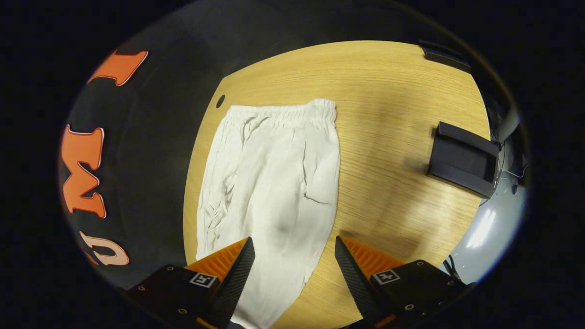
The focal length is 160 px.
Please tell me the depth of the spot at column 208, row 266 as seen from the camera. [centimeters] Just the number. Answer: 7.5
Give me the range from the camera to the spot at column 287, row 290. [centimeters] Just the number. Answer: 16.5
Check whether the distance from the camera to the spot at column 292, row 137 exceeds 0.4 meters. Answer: Nope
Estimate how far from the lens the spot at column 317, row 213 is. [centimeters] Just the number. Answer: 17.2
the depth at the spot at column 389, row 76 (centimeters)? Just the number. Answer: 14.7
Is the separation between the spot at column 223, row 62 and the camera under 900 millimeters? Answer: Yep
